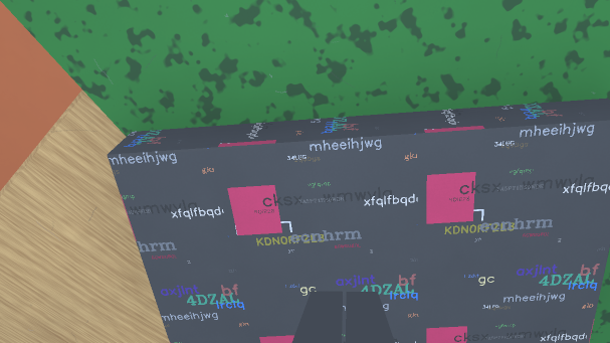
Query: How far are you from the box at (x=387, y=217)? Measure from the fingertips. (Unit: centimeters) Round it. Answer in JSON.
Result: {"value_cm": 12}
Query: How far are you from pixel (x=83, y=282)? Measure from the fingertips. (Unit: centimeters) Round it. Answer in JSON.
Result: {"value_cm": 23}
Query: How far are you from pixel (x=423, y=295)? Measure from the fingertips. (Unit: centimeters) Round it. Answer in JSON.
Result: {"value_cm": 14}
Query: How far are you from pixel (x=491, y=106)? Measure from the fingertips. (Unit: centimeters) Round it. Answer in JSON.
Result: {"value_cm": 15}
